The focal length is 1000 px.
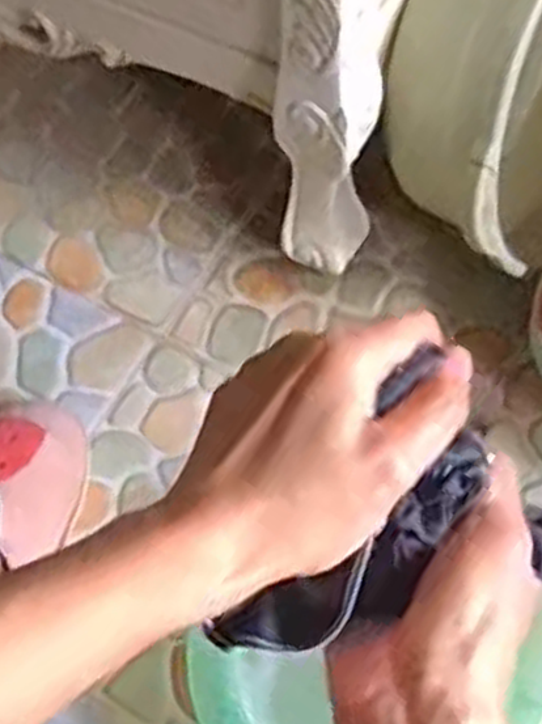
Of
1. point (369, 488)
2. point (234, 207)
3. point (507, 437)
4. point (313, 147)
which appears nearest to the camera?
point (369, 488)

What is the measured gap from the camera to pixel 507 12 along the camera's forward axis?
2.285 feet

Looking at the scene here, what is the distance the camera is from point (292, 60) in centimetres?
69.9

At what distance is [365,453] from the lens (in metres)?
0.326

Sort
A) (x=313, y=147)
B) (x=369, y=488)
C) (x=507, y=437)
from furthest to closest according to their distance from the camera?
1. (x=507, y=437)
2. (x=313, y=147)
3. (x=369, y=488)

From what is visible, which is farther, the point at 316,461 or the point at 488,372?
the point at 488,372

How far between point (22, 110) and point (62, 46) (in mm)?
198

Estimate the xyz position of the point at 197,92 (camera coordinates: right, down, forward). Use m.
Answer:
(-0.077, -0.280, 1.035)

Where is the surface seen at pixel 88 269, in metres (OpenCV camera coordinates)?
(-0.174, -0.089, 0.954)

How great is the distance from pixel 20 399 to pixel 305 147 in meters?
0.333

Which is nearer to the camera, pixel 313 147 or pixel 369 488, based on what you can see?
pixel 369 488

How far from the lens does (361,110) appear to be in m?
0.733

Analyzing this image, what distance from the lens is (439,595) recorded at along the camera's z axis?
1.080 feet

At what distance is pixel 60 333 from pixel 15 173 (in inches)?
7.67

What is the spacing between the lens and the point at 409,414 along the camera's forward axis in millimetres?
337

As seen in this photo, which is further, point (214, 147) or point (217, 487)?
point (214, 147)

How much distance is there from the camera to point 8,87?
1.056 meters

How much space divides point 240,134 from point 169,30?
22.0 centimetres

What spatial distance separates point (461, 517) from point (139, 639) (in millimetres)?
119

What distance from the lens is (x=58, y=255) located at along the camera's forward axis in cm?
96.1

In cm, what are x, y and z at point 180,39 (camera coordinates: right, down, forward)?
(-7.2, -25.4, 78.8)

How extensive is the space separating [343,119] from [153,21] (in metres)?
0.187

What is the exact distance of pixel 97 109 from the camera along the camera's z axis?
3.414 ft
